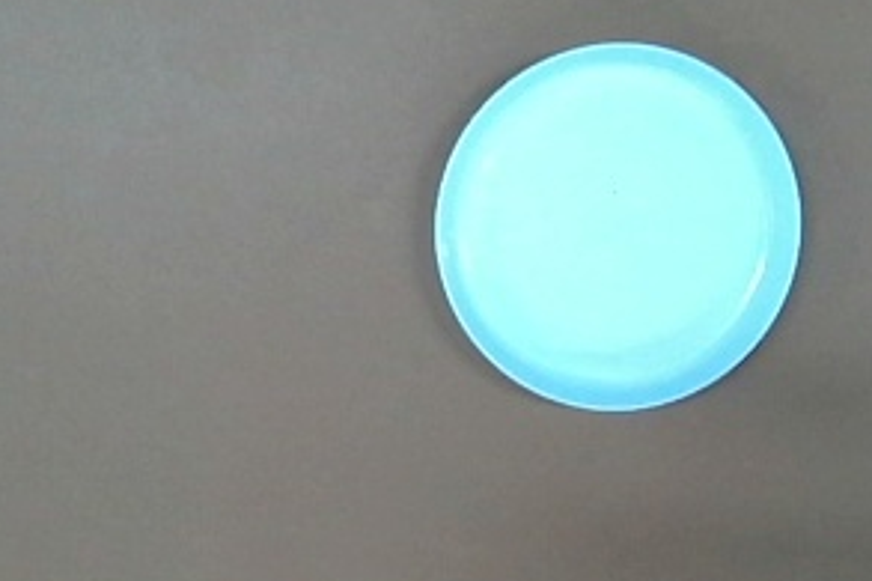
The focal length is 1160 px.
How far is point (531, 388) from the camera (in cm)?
60.4
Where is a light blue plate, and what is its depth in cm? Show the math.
Position in the image: (620, 230)
Edge pixels: (619, 43), (619, 412)
Size in pixels = 412 - 43 = 369 px
Real size ≈ 18.8 cm
Depth = focal length · real size / size in pixels = 1160 · 18.8 / 369 = 59.1 cm
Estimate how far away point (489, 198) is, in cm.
59.8
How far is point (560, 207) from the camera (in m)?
0.60
